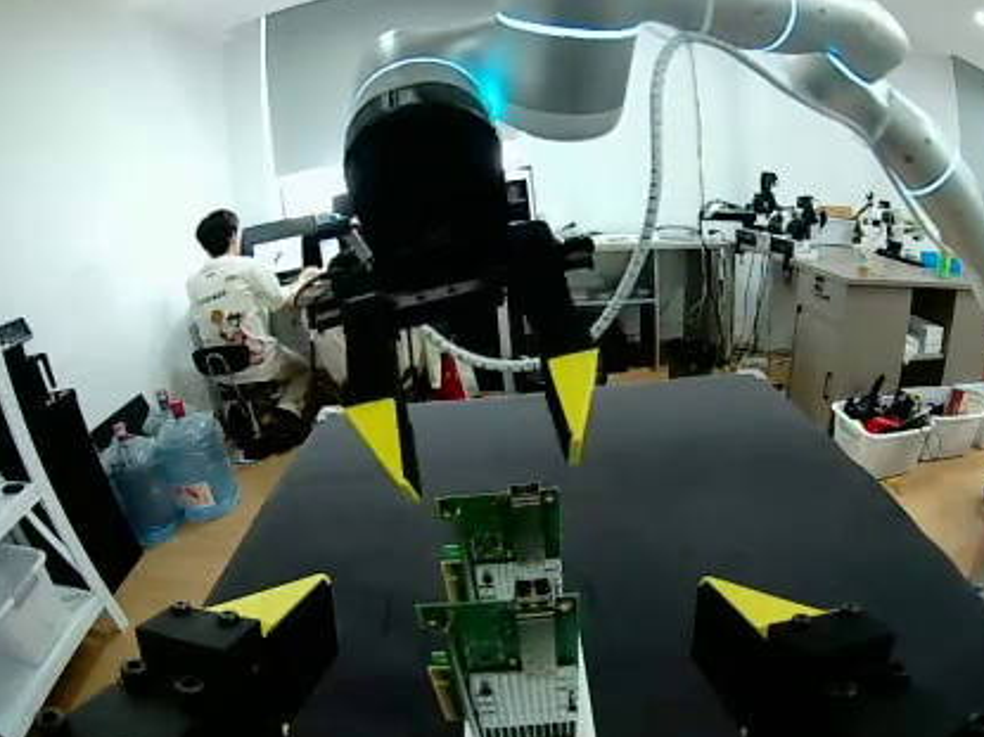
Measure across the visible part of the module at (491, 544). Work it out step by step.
Physical size ≈ 6.5 cm
Edge pixels: (443, 549), (561, 537)
Size in pixels = √((561 − 443)² + (549 − 537)²) = 119 px
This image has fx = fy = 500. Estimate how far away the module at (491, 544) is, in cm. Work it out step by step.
Depth = focal length × physical size / size in pixels = 500 × 6.5 / 119 = 27.3 cm
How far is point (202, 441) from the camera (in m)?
1.672
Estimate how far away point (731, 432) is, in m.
0.577
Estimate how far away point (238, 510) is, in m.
1.812
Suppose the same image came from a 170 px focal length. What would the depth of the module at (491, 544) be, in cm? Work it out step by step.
Depth = focal length × physical size / size in pixels = 170 × 6.5 / 119 = 9.3 cm
